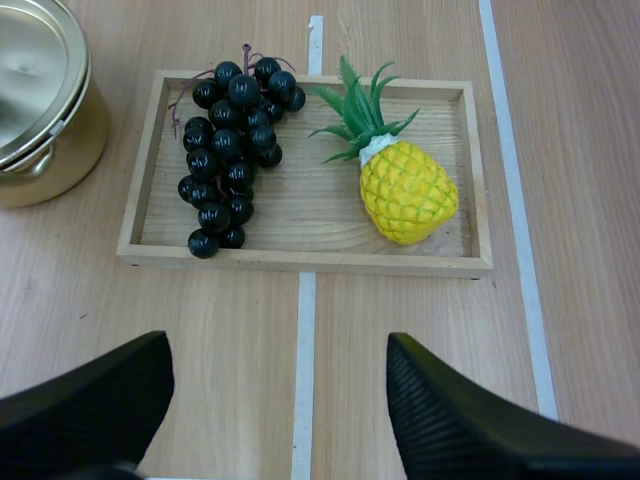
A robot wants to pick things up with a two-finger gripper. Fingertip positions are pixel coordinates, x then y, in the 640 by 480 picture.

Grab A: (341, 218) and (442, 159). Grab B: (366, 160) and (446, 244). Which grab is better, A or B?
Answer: A

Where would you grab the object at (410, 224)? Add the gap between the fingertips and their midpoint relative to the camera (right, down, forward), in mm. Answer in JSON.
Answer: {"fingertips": [[398, 135], [399, 249]], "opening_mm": 88, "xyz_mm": [52, -38, 272]}

